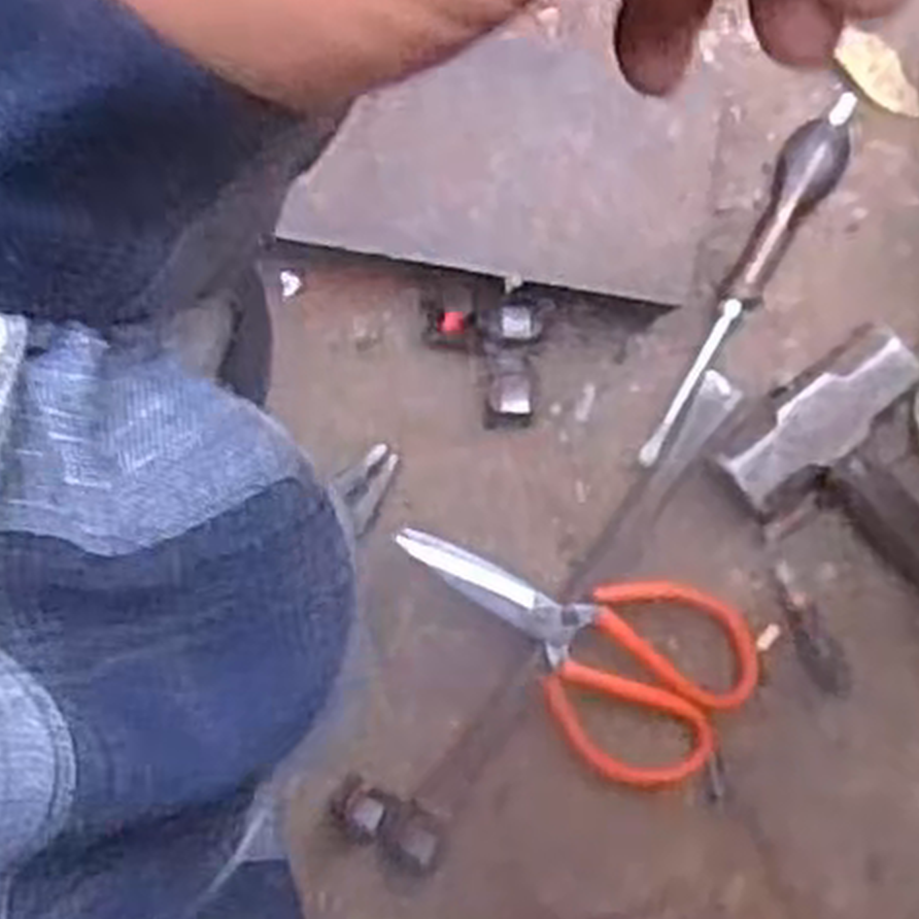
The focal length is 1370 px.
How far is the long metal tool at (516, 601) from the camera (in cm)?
73.4
